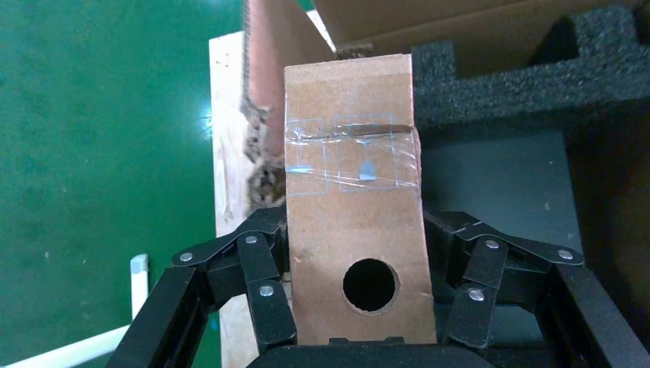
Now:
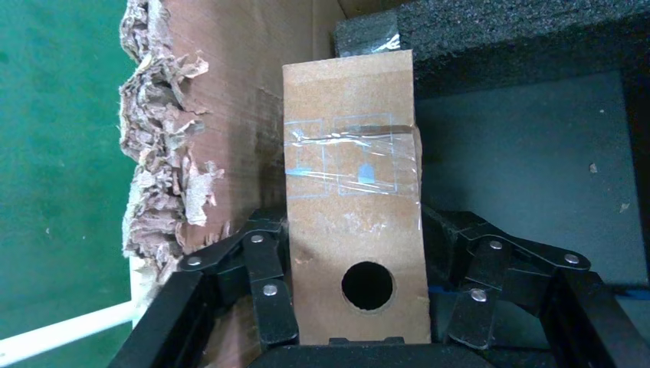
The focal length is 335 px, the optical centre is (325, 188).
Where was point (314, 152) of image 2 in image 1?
moved
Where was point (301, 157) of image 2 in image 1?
moved
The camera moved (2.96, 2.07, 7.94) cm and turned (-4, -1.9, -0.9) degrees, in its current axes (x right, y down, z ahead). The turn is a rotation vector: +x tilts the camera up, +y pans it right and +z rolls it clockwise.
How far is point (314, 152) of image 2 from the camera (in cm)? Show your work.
In image 1: it moved, so can't triangulate
Estimated depth ≈ 13.8 cm
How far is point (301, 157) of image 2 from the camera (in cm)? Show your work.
In image 1: it moved, so can't triangulate
Estimated depth ≈ 13.9 cm
